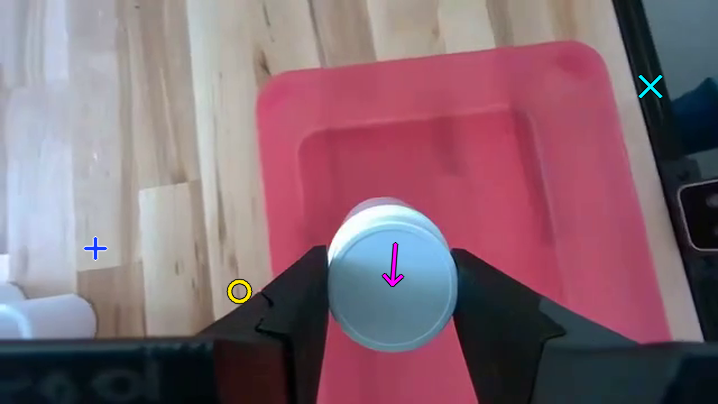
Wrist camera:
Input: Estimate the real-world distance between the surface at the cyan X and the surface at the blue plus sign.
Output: ~40.5 centimeters
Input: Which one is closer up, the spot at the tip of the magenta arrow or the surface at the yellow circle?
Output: the spot at the tip of the magenta arrow
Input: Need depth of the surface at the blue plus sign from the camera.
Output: ~24.2 centimeters
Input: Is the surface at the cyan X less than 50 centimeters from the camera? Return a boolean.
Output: true
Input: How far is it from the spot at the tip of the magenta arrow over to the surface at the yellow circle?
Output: ~17.2 centimeters
